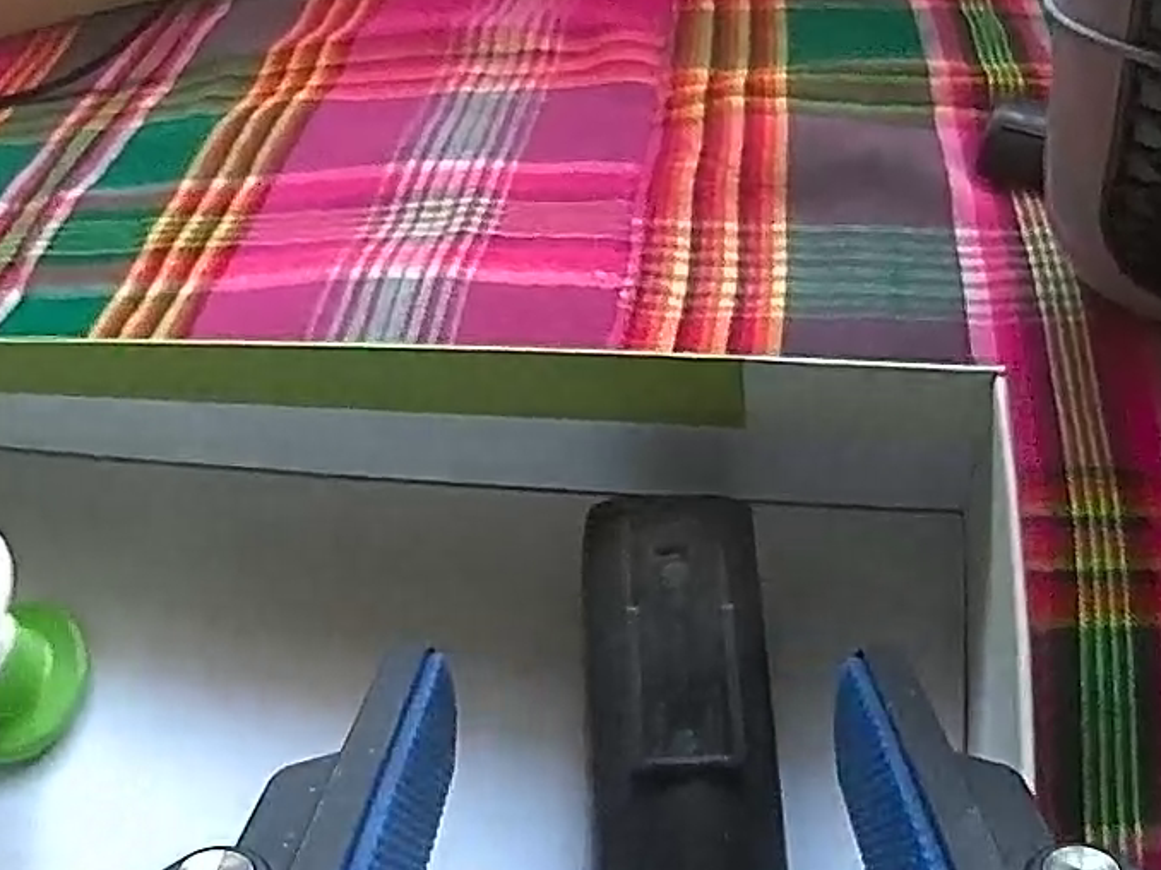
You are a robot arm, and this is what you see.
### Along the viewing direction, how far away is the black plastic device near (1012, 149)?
That's 21.9 centimetres.

